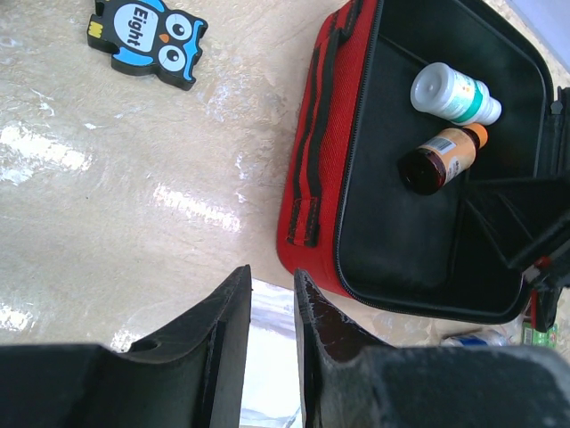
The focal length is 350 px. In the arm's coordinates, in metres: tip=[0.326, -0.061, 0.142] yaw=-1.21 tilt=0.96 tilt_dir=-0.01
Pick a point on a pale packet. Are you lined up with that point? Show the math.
Pale packet: at (267, 357)
Spot straight below the gripper: (200, 253)
Gap right in the picture ≈ 0.054 m
Gap up in the picture ≈ -0.084 m
Picture right, in the arm's axes = (cos(yaw), sin(yaw)) = (cos(-1.21), sin(-1.21)) = (0.353, -0.936)
Picture up, in the arm's axes = (-sin(yaw), cos(yaw)) = (0.936, 0.353)
Move = gap right * picture right + gap up * picture up = 0.054 * (0.353, -0.936) + (-0.084) * (0.936, 0.353) = (-0.060, -0.080) m
Goal = tip + move = (0.326, -0.061) + (-0.060, -0.080) = (0.266, -0.141) m
Distance to move = sqrt((-0.060)^2 + (-0.080)^2) = 0.100 m
Lined up (within 0.02 m)? 0.100 >= 0.02, so no
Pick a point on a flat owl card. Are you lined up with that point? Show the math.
Flat owl card: at (146, 30)
Spot straight below the gripper: (200, 253)
Gap right in the picture ≈ -0.042 m
Gap up in the picture ≈ 0.149 m
Picture right, in the arm's axes = (cos(yaw), sin(yaw)) = (cos(-1.21), sin(-1.21)) = (0.353, -0.936)
Picture up, in the arm's axes = (-sin(yaw), cos(yaw)) = (0.936, 0.353)
Move = gap right * picture right + gap up * picture up = -0.042 * (0.353, -0.936) + 0.149 * (0.936, 0.353) = (0.125, 0.092) m
Goal = tip + move = (0.326, -0.061) + (0.125, 0.092) = (0.451, 0.031) m
Distance to move = sqrt(0.125^2 + 0.092^2) = 0.155 m
Lined up (within 0.02 m)? 0.155 >= 0.02, so no
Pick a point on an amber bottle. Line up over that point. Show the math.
Amber bottle: at (440, 160)
Spot straight below the gripper: (200, 253)
Gap right in the picture ≈ 0.203 m
Gap up in the picture ≈ 0.080 m
Picture right, in the arm's axes = (cos(yaw), sin(yaw)) = (cos(-1.21), sin(-1.21)) = (0.353, -0.936)
Picture up, in the arm's axes = (-sin(yaw), cos(yaw)) = (0.936, 0.353)
Move = gap right * picture right + gap up * picture up = 0.203 * (0.353, -0.936) + 0.080 * (0.936, 0.353) = (0.147, -0.162) m
Goal = tip + move = (0.326, -0.061) + (0.147, -0.162) = (0.473, -0.223) m
Distance to move = sqrt(0.147^2 + (-0.162)^2) = 0.219 m
Lined up to begin with (within 0.02 m)? 0.219 >= 0.02, so no
